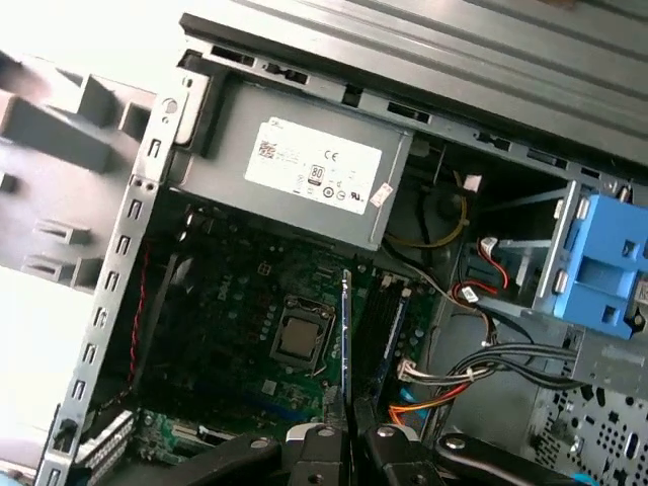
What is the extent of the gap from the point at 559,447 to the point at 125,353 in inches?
15.44

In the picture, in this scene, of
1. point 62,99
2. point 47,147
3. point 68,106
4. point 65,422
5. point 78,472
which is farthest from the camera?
point 62,99

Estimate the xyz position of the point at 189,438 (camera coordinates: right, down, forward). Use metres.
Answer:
(-0.126, 0.181, 0.379)

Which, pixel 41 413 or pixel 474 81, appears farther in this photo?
pixel 41 413

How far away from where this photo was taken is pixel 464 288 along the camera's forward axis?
338 mm

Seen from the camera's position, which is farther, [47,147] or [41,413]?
[41,413]

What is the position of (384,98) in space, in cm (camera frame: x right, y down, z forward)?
(3.8, -9.1, 24.4)

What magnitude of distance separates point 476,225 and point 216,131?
26.9 cm

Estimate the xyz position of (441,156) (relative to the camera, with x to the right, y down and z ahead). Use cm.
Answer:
(7.6, -5.9, 25.7)

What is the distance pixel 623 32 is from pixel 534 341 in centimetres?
34.4

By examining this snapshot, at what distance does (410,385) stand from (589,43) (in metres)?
0.402

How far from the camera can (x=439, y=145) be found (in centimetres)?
27.3

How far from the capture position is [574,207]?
0.250 meters

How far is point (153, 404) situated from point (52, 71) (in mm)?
337

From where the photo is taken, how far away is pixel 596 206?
0.246 meters

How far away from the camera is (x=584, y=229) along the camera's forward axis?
0.248 metres

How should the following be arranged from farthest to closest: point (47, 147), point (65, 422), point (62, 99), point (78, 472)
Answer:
point (62, 99) → point (47, 147) → point (78, 472) → point (65, 422)

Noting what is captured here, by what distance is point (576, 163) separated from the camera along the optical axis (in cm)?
24.8

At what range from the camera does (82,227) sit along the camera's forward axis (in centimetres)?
39.4

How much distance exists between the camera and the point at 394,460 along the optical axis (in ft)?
0.308

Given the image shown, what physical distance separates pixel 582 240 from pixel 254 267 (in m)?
0.271

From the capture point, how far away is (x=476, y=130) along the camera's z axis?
24.6cm

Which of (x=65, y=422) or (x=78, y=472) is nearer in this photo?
(x=65, y=422)
